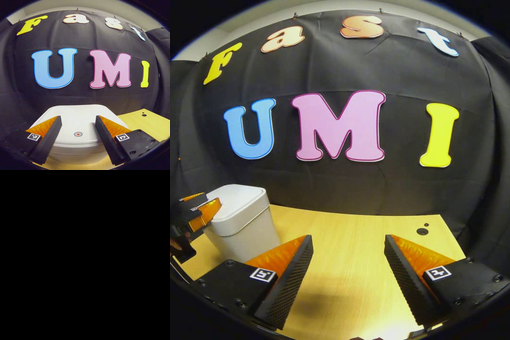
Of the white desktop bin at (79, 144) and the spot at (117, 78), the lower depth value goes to the white desktop bin at (79, 144).
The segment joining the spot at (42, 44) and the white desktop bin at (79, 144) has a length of 0.647 m.
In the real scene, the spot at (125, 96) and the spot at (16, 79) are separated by 0.963 m, point to point.
